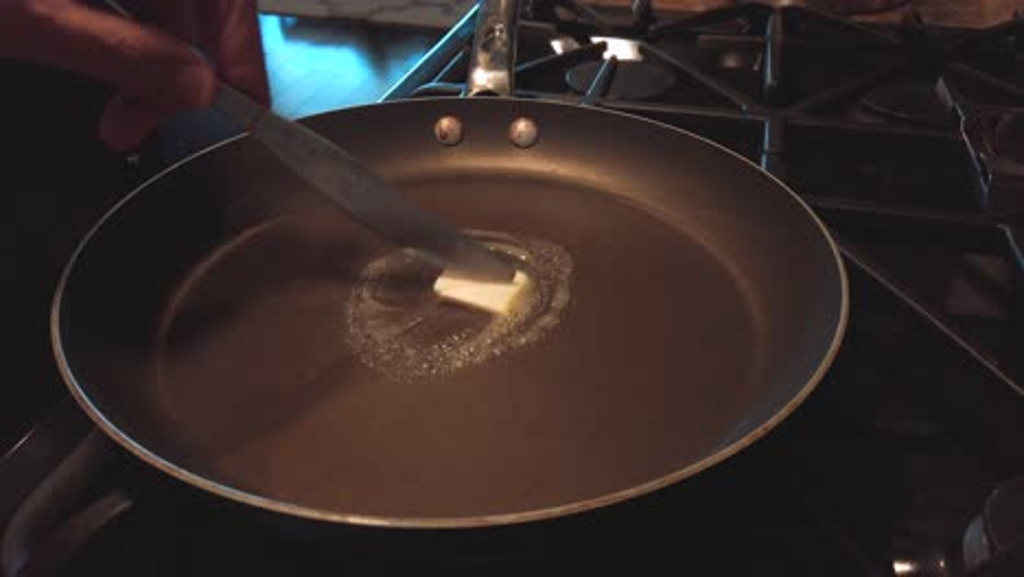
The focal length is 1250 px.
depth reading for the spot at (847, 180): 0.627 m
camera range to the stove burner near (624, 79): 0.689 m
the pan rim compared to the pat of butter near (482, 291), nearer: The pan rim
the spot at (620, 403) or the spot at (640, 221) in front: The spot at (620, 403)
